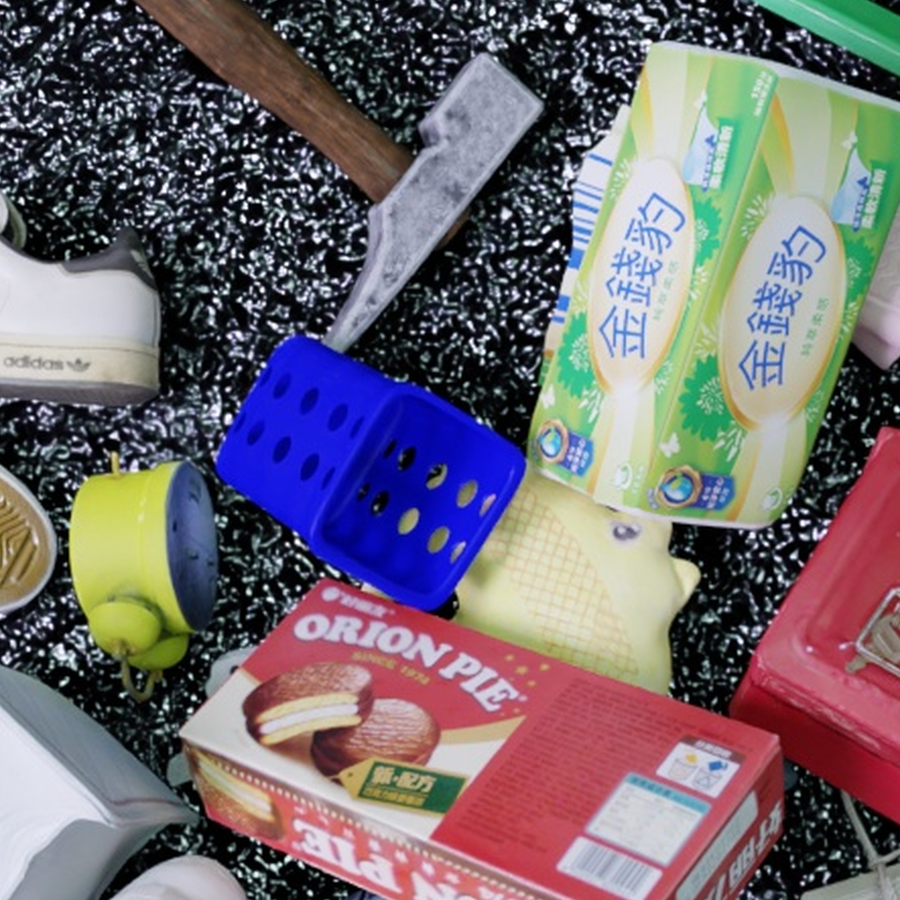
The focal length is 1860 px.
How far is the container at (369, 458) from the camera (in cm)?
85.4
